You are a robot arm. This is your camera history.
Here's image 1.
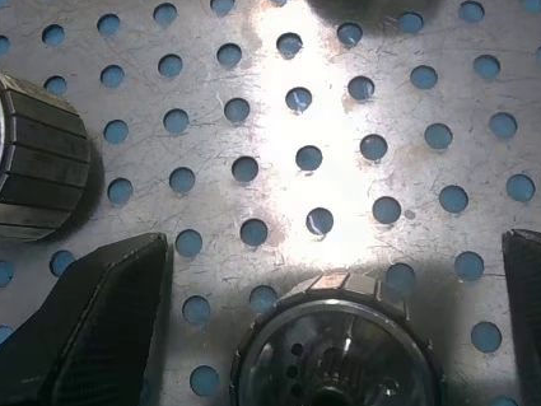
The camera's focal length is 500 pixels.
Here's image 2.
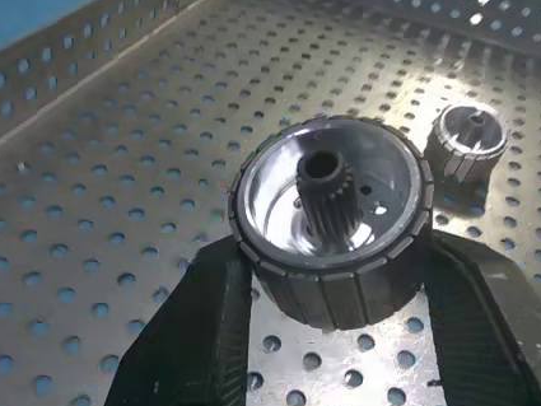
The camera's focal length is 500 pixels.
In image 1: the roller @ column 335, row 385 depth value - 3.2 inches
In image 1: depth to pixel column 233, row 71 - 4.6 inches
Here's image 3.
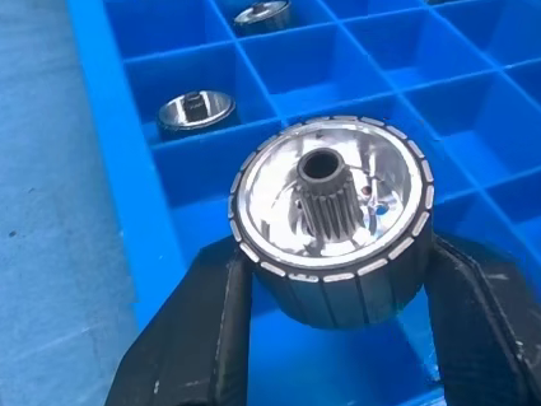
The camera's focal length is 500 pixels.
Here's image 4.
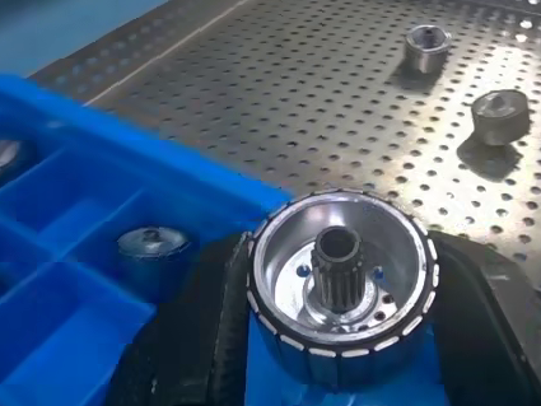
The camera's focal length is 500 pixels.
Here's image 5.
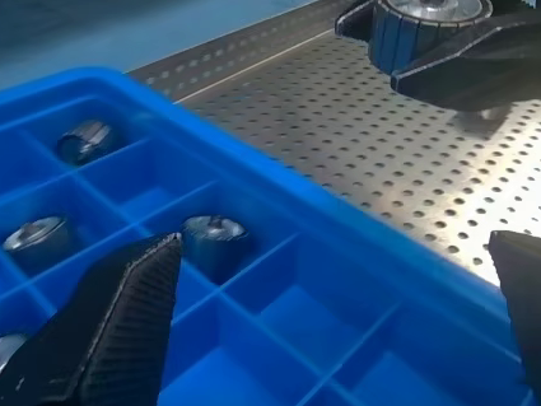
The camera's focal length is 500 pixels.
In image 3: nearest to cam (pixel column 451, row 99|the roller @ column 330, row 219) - The roller @ column 330, row 219
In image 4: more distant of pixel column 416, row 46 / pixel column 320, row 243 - Pixel column 416, row 46
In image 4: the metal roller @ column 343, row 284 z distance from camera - 3.5 inches
